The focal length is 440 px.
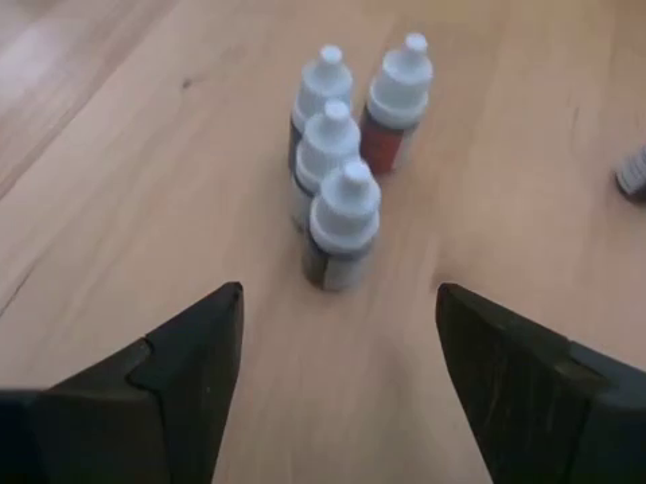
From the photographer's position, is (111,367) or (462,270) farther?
(462,270)

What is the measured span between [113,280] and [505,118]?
0.153 m

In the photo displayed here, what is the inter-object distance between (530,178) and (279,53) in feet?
0.357

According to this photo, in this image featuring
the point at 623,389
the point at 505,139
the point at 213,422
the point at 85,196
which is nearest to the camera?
the point at 623,389

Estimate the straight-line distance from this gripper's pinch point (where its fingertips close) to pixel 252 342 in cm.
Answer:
2.7

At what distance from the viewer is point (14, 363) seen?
110mm

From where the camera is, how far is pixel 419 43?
120mm

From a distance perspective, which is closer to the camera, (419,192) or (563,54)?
(419,192)

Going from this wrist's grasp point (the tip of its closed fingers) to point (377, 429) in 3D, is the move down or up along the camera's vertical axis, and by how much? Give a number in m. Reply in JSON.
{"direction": "down", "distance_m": 0.030}

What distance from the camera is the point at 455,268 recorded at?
139mm

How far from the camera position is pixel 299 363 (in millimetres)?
119

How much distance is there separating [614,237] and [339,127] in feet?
0.353

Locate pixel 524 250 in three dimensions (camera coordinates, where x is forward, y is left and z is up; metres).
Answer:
(0.145, -0.065, -0.003)

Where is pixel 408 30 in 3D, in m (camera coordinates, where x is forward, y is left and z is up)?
(0.194, -0.037, 0.093)

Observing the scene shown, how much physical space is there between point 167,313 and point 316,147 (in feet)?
0.205

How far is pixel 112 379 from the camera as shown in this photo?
0.197 feet

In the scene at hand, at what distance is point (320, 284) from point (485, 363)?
0.055 m

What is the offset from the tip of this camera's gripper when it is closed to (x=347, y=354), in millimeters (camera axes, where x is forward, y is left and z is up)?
(12, -3, -13)

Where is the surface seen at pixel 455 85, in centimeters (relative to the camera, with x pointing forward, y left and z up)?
(18.0, -5.3, 6.4)

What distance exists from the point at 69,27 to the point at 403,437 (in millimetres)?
196

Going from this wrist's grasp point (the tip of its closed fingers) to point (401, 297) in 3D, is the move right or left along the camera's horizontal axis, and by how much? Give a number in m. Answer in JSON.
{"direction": "right", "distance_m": 0.020}

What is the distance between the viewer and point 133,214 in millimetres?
135

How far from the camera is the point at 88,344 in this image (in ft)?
0.374

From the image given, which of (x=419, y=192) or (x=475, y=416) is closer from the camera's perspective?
(x=475, y=416)

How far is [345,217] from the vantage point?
102mm

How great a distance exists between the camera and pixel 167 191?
14.0cm

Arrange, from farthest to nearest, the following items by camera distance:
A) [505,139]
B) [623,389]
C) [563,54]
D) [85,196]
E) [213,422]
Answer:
[563,54] > [505,139] > [85,196] > [213,422] > [623,389]
